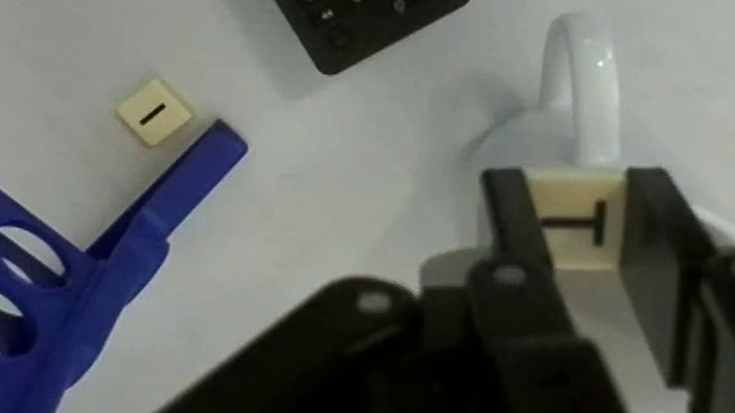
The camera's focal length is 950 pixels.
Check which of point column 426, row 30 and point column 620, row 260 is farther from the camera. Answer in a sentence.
Of point column 426, row 30 and point column 620, row 260, the camera is farther from point column 426, row 30.
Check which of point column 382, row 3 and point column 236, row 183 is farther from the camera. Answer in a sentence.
Of point column 382, row 3 and point column 236, row 183, the camera is farther from point column 236, row 183.
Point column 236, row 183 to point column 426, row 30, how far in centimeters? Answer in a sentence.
The 3D distance between point column 236, row 183 and point column 426, row 30 comes to 8.9 cm.
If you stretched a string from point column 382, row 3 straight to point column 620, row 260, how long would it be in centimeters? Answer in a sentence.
Measured point to point, point column 382, row 3 and point column 620, row 260 are 14.8 cm apart.
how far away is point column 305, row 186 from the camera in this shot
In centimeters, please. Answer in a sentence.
From the viewpoint of this photo, point column 305, row 186 is 34.7 cm away.
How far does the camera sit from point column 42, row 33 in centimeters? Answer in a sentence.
The depth of point column 42, row 33 is 32.1 cm.
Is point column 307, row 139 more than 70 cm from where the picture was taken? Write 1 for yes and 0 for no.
0
